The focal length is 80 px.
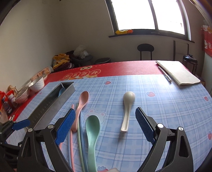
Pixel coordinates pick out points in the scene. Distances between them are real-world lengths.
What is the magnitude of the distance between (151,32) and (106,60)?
81.2 cm

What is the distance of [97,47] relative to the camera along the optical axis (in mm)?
1172

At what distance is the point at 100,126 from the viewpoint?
187 millimetres

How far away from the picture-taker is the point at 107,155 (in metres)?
0.12

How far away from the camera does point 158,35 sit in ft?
2.68

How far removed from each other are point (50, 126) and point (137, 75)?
0.36 m

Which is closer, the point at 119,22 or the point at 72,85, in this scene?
the point at 72,85

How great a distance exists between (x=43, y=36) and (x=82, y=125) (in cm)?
126.6

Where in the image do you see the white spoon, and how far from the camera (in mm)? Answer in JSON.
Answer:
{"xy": [127, 110], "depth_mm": 201}

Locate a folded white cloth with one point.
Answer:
(177, 73)

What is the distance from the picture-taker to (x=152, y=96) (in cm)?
22.4

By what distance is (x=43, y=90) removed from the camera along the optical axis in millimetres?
449

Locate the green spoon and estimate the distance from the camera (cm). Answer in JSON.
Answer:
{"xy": [92, 133], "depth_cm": 16.3}

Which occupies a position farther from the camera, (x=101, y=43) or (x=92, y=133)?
(x=101, y=43)

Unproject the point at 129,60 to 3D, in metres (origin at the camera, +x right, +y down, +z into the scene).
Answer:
(0.373, -0.426, 1.163)

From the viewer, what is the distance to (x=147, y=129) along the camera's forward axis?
0.228ft

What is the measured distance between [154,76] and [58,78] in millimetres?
625

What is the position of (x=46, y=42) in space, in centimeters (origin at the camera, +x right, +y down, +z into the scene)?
(-82.5, -64.2, 80.4)

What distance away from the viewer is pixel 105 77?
0.39m

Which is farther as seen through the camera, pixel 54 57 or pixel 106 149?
pixel 54 57
